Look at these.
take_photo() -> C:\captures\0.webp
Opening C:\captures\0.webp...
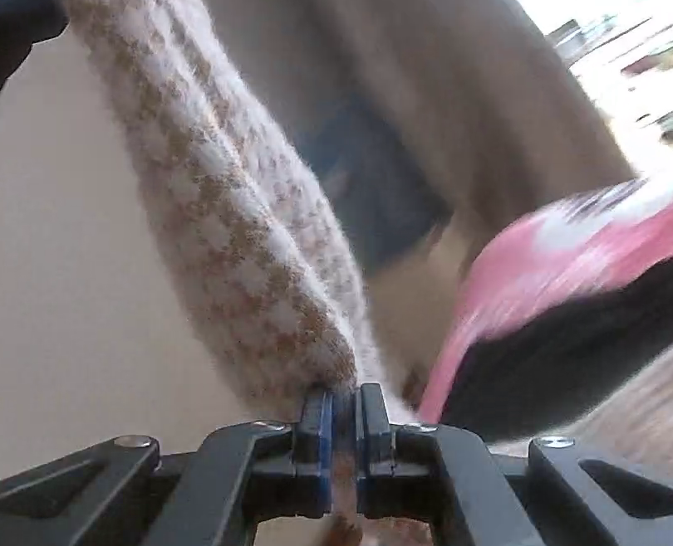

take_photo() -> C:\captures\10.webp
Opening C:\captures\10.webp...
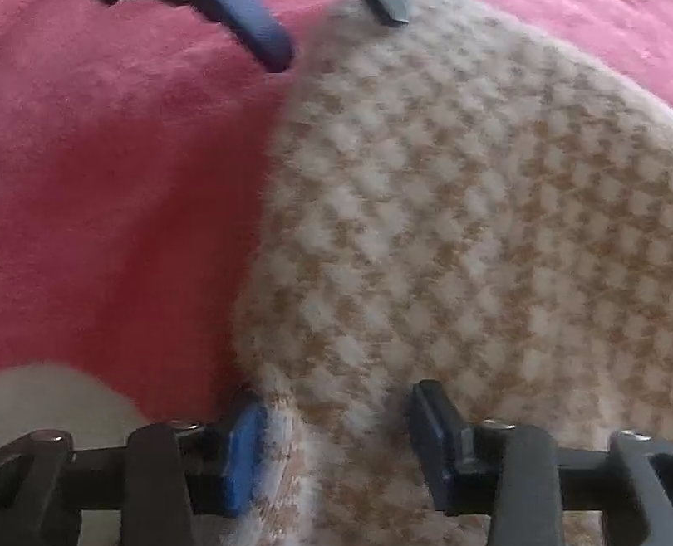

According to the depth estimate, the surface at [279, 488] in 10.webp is 0.13 meters from the camera.
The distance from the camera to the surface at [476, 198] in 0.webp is 1.53 meters.
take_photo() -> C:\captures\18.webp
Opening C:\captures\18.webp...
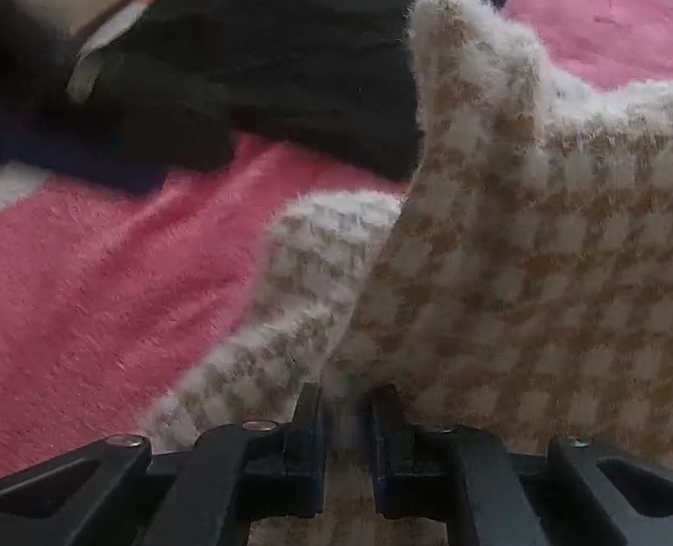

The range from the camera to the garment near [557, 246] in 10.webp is 0.18 meters.
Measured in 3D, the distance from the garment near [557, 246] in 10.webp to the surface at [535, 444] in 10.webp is 0.10 meters.
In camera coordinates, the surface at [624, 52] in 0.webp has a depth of 2.37 meters.
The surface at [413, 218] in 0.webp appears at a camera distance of 1.47 meters.
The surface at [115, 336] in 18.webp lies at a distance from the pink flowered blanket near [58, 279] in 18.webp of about 0.04 meters.
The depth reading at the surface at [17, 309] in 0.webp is 0.94 meters.
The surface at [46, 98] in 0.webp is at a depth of 1.13 meters.
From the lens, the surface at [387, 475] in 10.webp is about 0.15 meters away.
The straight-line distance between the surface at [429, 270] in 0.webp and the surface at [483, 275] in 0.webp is 0.80 meters.
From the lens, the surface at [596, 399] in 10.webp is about 0.17 meters away.
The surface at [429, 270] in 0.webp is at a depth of 1.45 meters.
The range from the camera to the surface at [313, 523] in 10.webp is 0.14 meters.
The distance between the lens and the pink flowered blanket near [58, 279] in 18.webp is 0.26 meters.
